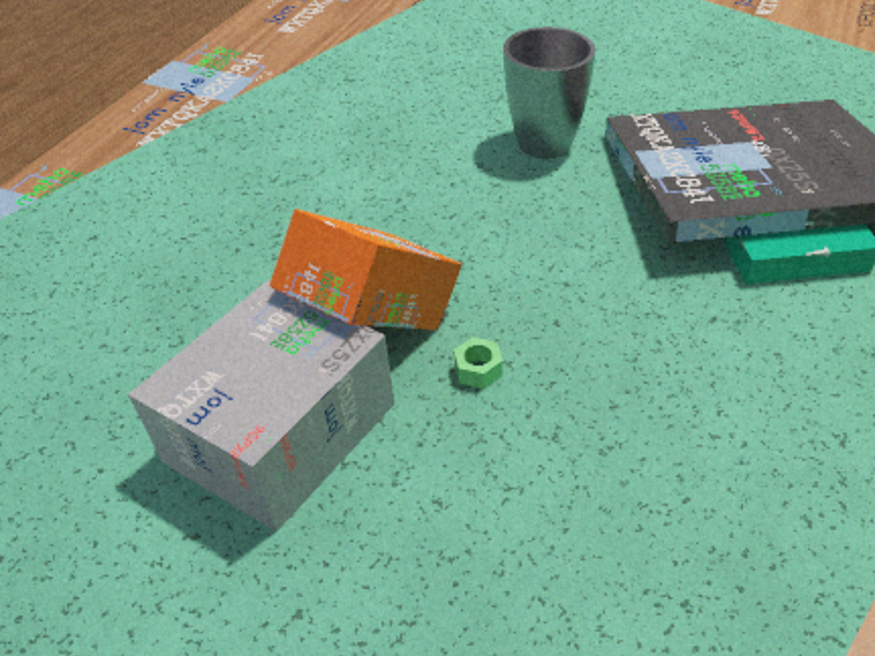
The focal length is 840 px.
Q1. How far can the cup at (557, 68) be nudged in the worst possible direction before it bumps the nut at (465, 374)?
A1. 0.152 m

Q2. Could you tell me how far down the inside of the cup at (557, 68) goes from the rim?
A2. 0.054 m

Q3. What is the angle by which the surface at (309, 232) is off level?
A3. 48°

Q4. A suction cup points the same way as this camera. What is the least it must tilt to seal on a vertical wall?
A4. 45°

